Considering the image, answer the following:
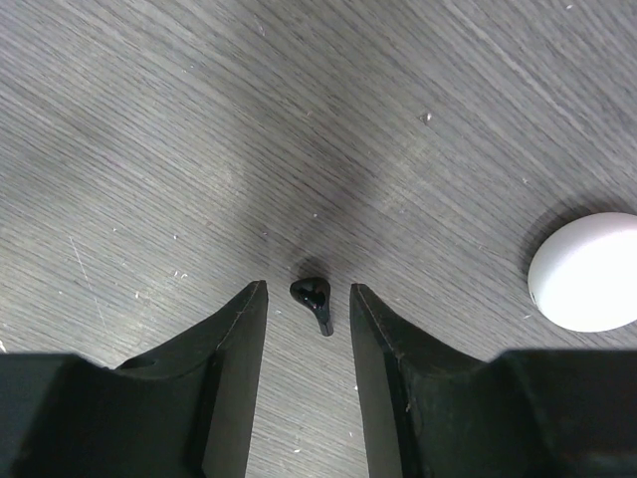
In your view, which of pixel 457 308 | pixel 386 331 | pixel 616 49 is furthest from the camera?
pixel 457 308

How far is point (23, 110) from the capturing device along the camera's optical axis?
0.428 feet

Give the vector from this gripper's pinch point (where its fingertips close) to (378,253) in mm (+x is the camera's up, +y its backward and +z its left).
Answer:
(14, -8, -28)

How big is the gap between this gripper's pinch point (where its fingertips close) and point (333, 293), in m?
0.021

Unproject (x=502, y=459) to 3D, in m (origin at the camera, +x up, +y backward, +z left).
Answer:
(-0.021, -0.037, -0.018)

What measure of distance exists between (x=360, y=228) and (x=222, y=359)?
86mm

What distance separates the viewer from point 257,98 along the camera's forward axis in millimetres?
129

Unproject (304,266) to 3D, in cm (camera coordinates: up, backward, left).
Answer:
(-0.9, -16.0, 0.4)

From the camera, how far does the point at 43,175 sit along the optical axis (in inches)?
5.58

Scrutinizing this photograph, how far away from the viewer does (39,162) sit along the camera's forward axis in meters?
0.139

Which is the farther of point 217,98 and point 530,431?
point 217,98

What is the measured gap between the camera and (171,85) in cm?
12.7

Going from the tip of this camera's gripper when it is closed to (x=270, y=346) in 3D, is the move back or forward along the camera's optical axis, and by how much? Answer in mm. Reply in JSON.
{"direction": "forward", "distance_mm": 32}

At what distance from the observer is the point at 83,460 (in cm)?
3.8

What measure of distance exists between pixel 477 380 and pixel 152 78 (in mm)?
129

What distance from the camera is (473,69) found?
12.4 cm

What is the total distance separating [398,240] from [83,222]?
0.123 meters

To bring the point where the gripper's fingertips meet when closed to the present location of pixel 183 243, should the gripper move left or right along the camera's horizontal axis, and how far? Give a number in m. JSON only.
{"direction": "left", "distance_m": 0.049}

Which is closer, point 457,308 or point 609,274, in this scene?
point 609,274

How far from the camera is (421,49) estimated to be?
4.78 inches

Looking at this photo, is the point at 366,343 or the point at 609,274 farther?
the point at 609,274

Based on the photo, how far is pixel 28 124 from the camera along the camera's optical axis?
0.133 meters

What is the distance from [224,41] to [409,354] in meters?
0.106

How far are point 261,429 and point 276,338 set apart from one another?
6.7 cm

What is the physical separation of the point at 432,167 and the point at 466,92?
0.088ft

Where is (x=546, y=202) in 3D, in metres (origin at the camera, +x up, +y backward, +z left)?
(0.015, -0.146, -0.088)

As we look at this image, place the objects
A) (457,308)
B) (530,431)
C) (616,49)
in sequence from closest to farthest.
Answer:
(530,431) < (616,49) < (457,308)
